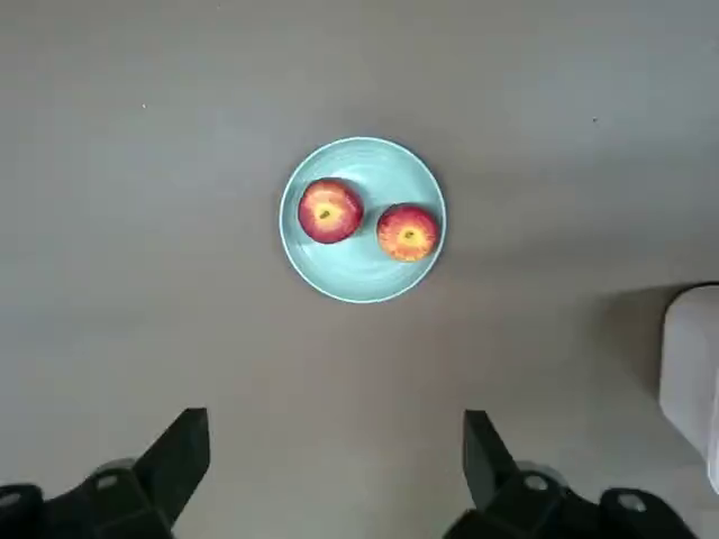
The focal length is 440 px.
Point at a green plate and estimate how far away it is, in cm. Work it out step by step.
Position in the image: (351, 270)
Edge pixels: (279, 220), (445, 220)
Apparent span = 445 - 279 = 166 px
Actual span: about 20.2 cm
Distance from the camera = focal length * actual span / apparent span = 440 * 20.2 / 166 = 53.5 cm
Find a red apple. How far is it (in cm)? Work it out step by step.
Position in the image: (330, 210)
Edge pixels: (306, 233), (351, 189)
Apparent span = sqrt((351 - 306)^2 + (233 - 189)^2) = 63 px
Actual span: about 7.0 cm
Distance from the camera = focal length * actual span / apparent span = 440 * 7.0 / 63 = 48.9 cm
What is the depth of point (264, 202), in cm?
54.8
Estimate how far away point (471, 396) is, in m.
0.600
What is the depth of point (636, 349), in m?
0.574
